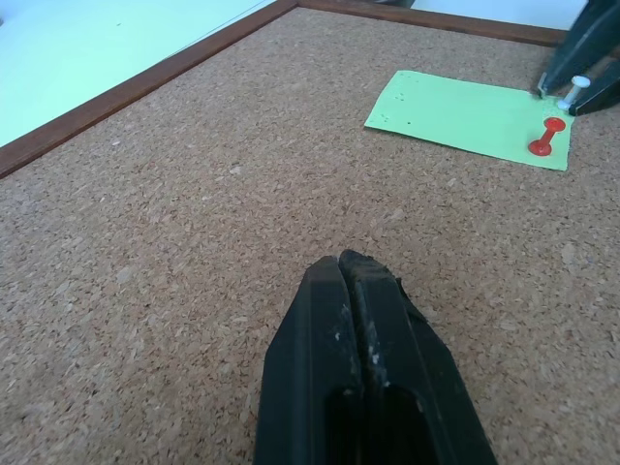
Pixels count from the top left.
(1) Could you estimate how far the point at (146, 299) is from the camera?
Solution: Around 106 mm.
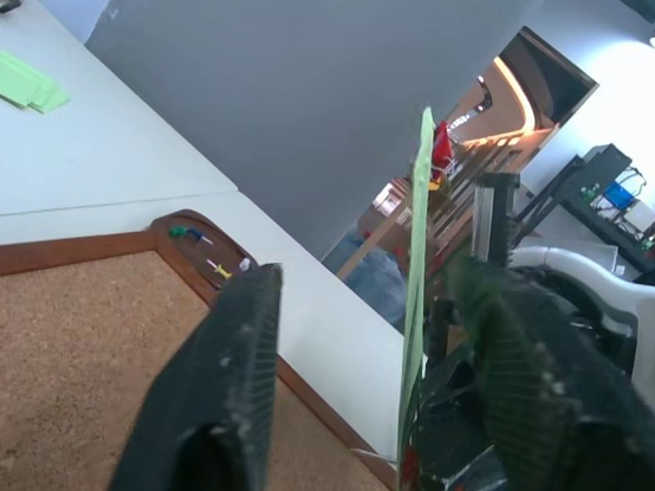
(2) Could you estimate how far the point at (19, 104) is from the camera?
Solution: Around 395 mm.
